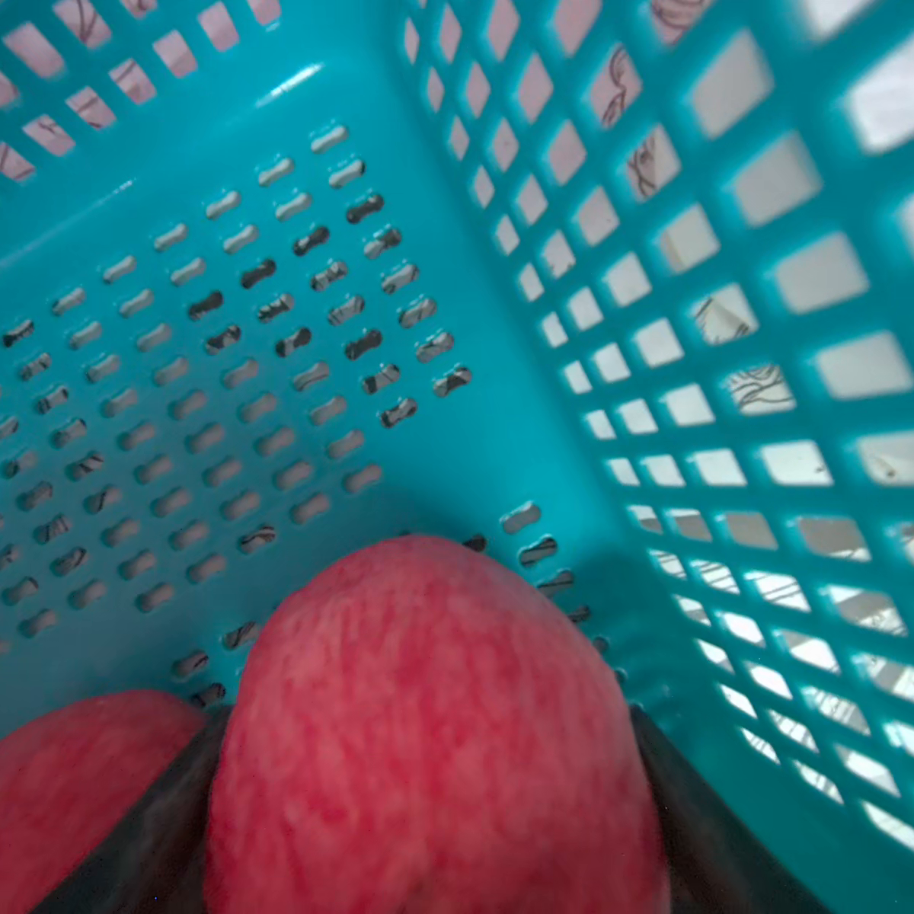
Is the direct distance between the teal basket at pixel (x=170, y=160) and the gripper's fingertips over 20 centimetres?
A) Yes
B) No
B)
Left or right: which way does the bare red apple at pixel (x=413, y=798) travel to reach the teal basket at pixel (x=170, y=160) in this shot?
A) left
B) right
A)
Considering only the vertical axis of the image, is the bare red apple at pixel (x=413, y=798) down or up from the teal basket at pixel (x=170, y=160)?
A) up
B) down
B)
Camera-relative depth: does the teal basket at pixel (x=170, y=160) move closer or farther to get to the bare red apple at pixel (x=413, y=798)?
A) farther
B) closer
B)
